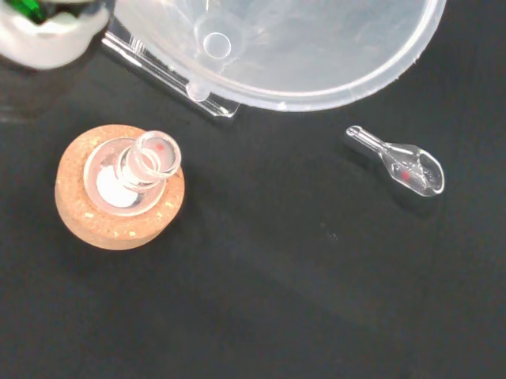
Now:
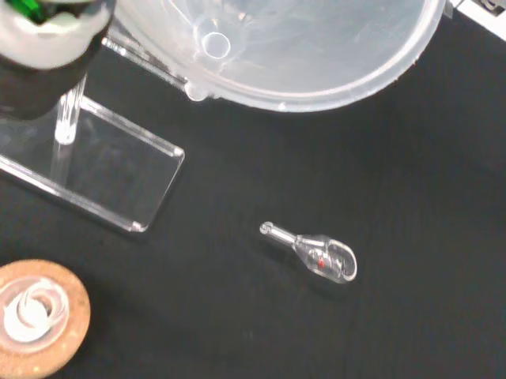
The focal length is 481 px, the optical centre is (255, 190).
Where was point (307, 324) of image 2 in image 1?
[390, 233]
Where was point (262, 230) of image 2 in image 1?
[349, 133]
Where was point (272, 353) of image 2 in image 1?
[355, 257]
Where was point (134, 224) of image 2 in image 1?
[219, 109]
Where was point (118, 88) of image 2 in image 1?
out of view
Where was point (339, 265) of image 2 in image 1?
[425, 178]
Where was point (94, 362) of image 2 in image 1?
[181, 240]
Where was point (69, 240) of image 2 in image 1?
[155, 116]
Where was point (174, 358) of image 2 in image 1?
[259, 248]
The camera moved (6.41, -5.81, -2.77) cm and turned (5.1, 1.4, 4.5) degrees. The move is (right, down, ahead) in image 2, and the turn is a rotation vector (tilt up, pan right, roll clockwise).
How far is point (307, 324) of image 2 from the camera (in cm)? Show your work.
In image 1: (390, 233)
Lens distortion: small
Corrected for the turn = (390, 233) rotated by (-5.1, -1.4, -4.5) degrees = (383, 266)
Shift in x = 383 − 307 = 76 px
Pixels from centre = 383 − 255 = 128 px
Depth = (focal length × move right − pixels from centre × move ahead) / shift = (481 × 6.41 − 128 × (-2.77)) / 76 = (3083.21 − (-354.56)) / 76 = 3437.77 / 76 = 45.2 cm
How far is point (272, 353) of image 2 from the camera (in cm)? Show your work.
In image 1: (355, 257)
Lens distortion: small
Corrected for the turn = (355, 257) rotated by (-5.1, -1.4, -4.5) degrees = (351, 293)
Shift in x = 351 − 272 = 79 px
Pixels from centre = 351 − 255 = 96 px
Depth = (focal length × move right − pixels from centre × move ahead) / shift = (481 × 6.41 − 96 × (-2.77)) / 79 = (3083.21 − (-265.92)) / 79 = 3349.13 / 79 = 42.4 cm
